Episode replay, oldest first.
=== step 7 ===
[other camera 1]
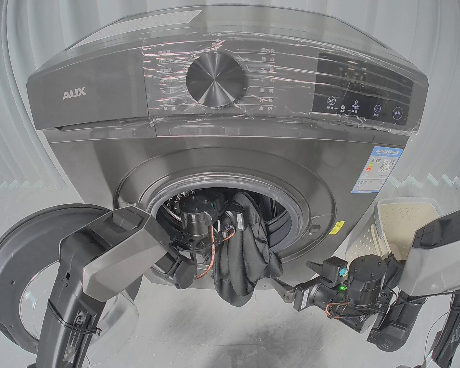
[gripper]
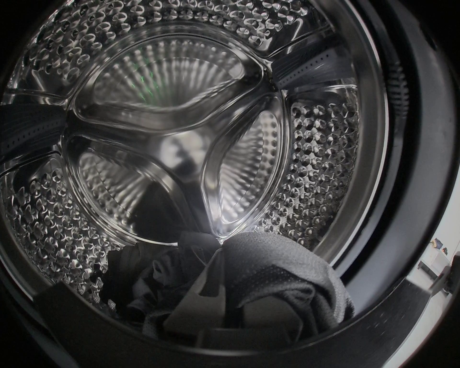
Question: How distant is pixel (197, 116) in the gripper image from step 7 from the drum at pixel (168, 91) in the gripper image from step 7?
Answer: 6.9 centimetres

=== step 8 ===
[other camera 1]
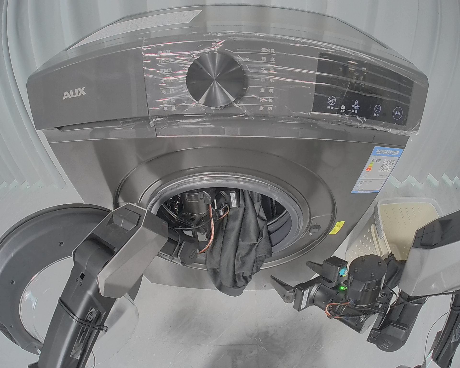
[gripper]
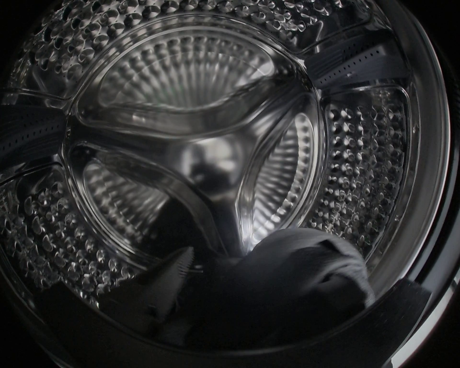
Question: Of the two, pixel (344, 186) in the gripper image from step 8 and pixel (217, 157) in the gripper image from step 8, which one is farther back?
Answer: pixel (344, 186) in the gripper image from step 8

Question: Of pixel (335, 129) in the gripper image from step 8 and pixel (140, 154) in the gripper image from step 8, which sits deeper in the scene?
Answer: pixel (335, 129) in the gripper image from step 8

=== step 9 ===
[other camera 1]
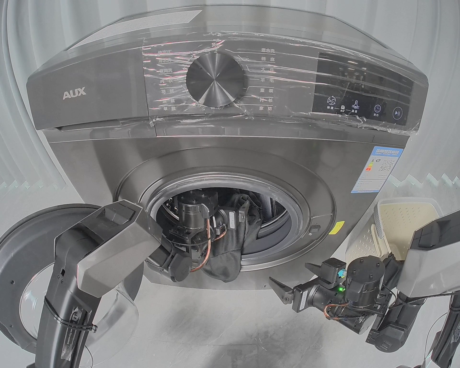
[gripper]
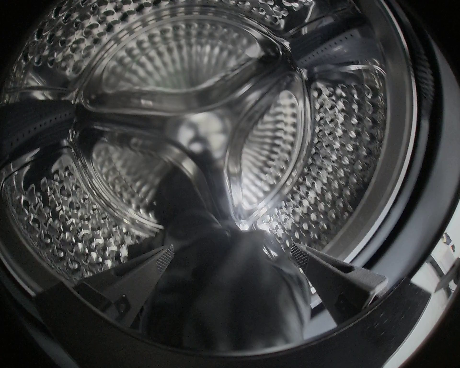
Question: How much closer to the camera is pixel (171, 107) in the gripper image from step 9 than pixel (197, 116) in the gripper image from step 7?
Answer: 2.7 centimetres

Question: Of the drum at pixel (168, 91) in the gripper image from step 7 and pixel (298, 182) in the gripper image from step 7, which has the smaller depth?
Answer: the drum at pixel (168, 91) in the gripper image from step 7

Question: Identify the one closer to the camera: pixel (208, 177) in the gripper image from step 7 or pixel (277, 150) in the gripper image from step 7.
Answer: pixel (208, 177) in the gripper image from step 7

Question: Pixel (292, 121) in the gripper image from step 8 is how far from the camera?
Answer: 19.3 centimetres

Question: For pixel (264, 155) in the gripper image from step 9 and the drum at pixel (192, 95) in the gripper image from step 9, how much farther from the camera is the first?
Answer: 9.9 centimetres

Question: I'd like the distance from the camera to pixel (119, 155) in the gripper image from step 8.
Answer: 13.2 centimetres

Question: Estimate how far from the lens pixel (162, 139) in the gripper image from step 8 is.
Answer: 13.9 centimetres

